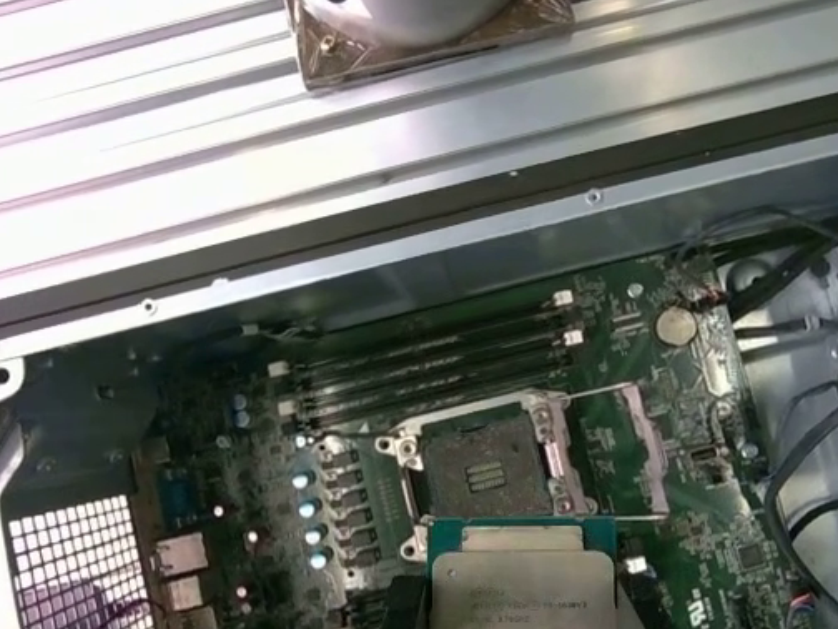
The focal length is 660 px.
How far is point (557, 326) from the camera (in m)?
0.34
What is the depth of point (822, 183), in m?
0.28
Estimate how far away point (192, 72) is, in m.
0.38
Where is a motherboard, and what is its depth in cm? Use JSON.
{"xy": [303, 460], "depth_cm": 34.1}
